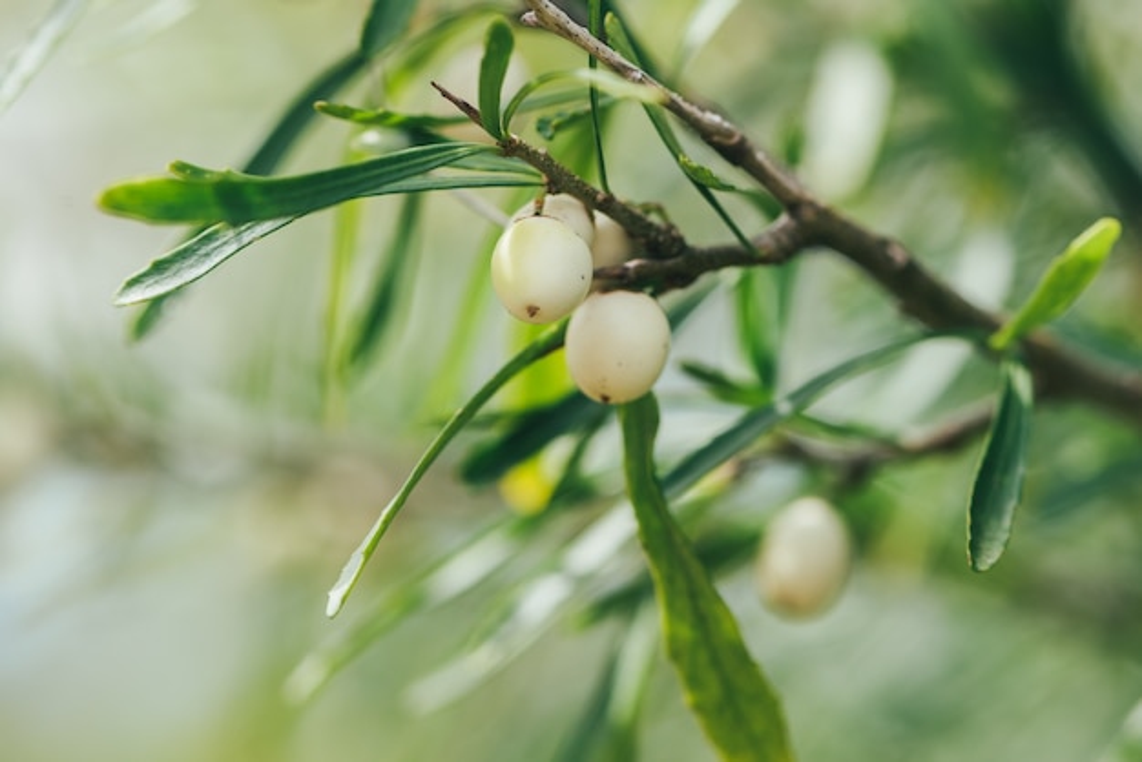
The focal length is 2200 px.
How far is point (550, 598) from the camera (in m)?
0.175
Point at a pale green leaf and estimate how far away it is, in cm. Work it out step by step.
Location: (1000, 469)
Edge pixels: (980, 569), (1022, 363)
Apparent size = sqrt((1022 - 980)^2 + (569 - 363)^2) = 210 px
Physical size: about 1.4 cm
Depth = focal length * physical size / apparent size = 2200 * 1.4 / 210 = 14.7 cm
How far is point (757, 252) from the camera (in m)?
0.146
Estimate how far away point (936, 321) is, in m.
0.167
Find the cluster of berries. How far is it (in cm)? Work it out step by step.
Location: (564, 288)
Edge pixels: (522, 208), (646, 391)
Apparent size = sqrt((646 - 522)^2 + (391 - 208)^2) = 221 px
Physical size: about 1.4 cm
Depth = focal length * physical size / apparent size = 2200 * 1.4 / 221 = 13.9 cm
